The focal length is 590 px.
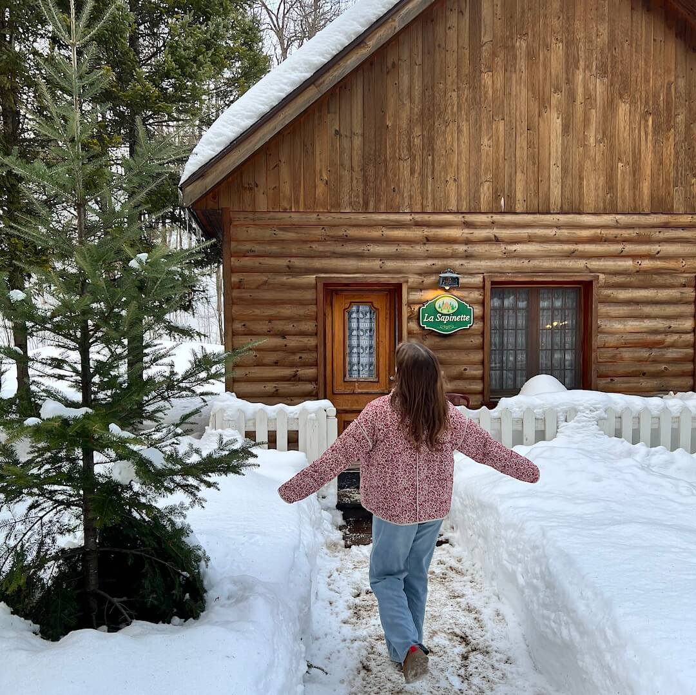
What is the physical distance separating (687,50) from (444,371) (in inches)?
241

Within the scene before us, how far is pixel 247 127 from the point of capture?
7.62 m

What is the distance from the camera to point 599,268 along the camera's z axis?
884 centimetres

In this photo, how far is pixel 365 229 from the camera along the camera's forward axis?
8469mm

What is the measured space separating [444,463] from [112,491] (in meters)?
1.66

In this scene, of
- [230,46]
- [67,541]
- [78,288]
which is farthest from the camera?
[230,46]

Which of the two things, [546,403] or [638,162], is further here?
[638,162]

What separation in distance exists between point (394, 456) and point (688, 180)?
8249 millimetres

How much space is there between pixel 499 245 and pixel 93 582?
7.33m

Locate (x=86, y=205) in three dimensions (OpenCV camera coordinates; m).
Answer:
(-1.28, -0.69, 2.88)

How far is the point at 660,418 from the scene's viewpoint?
7.29 m

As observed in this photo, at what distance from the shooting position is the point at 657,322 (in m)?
8.95

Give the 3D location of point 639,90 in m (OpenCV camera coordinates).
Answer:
(4.39, -3.87, 8.85)

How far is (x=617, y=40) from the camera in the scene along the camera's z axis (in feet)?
28.9

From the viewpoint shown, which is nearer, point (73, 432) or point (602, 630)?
point (73, 432)

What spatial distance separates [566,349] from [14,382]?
12615 mm

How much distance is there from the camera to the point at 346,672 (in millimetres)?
3256

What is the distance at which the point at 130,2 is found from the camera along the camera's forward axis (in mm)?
13250

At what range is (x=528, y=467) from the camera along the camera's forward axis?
317 centimetres

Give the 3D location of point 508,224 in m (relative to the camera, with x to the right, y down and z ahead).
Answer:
(2.38, -1.82, 8.69)

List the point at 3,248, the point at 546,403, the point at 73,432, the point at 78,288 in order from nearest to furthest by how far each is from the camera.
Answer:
the point at 73,432 → the point at 78,288 → the point at 546,403 → the point at 3,248

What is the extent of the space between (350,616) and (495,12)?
27.9ft

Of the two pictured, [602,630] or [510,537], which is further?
[510,537]
